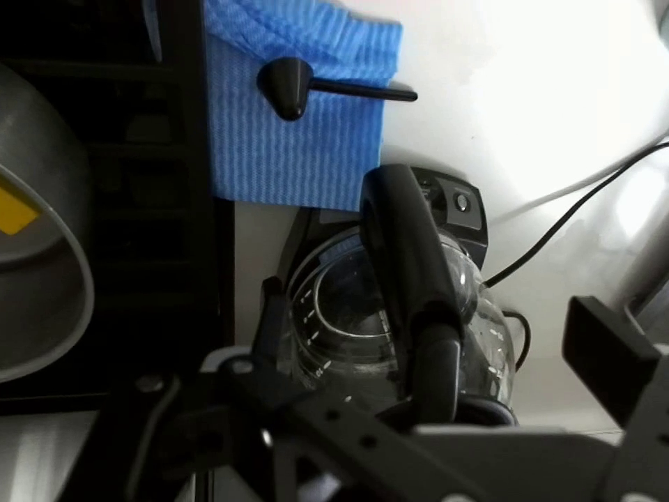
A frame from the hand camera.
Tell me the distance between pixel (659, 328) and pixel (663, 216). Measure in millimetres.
Around 127 mm.
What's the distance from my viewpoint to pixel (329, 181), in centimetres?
It's about 35.9 cm away.
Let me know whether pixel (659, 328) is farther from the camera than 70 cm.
No
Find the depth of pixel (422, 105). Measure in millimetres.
365 mm from the camera.
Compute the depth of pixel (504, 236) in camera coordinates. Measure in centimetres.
About 47.0 cm.
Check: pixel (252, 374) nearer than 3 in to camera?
No
